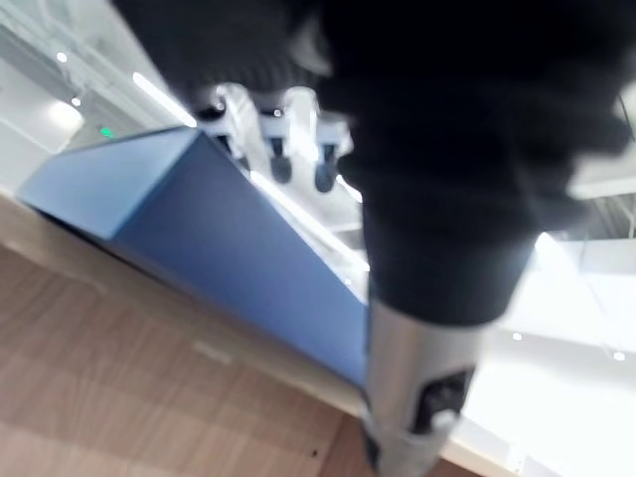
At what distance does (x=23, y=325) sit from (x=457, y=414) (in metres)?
0.338

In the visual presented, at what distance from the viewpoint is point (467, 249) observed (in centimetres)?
6.3

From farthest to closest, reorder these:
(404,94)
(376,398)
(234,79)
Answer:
1. (376,398)
2. (234,79)
3. (404,94)

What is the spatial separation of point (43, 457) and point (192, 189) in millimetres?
357

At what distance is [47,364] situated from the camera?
0.267 meters

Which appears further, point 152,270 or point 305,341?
point 305,341

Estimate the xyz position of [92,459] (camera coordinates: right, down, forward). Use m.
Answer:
(-0.233, 0.216, 0.297)

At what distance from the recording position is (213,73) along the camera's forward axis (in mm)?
77

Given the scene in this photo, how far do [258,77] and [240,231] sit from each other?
2.14 inches

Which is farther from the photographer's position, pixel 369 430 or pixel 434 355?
pixel 369 430

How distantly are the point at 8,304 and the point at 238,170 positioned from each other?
281 mm

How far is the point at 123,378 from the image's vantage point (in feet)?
0.989

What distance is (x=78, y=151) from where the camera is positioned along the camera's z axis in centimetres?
14.3

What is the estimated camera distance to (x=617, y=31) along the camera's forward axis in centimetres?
3.9

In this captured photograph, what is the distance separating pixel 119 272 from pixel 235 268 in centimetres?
5.3

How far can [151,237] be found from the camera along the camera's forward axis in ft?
0.288

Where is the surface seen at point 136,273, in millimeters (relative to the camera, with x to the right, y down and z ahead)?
(-79, 12, 126)

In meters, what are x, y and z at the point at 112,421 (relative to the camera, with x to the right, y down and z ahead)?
(-0.215, 0.179, 0.302)

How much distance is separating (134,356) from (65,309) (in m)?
0.076

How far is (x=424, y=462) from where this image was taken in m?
0.114

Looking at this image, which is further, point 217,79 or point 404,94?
point 217,79

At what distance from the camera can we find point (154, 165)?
0.311 feet

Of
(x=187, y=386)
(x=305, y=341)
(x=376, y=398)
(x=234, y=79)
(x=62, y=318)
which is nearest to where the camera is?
(x=234, y=79)
